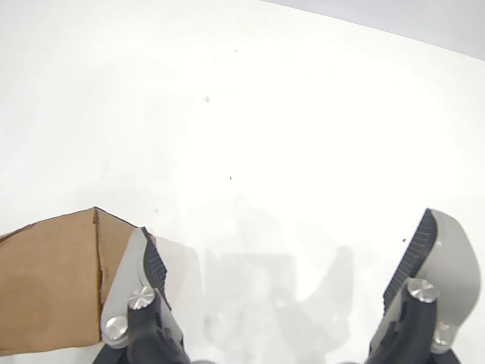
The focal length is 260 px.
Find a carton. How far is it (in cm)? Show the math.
Position in the image: (41, 284)
Endpoints: (49, 350), (62, 215)
Size in the image = √((62 − 49)² + (350 − 215)²) = 136 px
True size ≈ 8.0 cm
Distance from the camera = focal length × true size / size in the image = 260 × 8.0 / 136 = 15.3 cm
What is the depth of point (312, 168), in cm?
25.9
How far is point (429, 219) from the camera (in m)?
0.093
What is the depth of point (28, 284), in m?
0.144
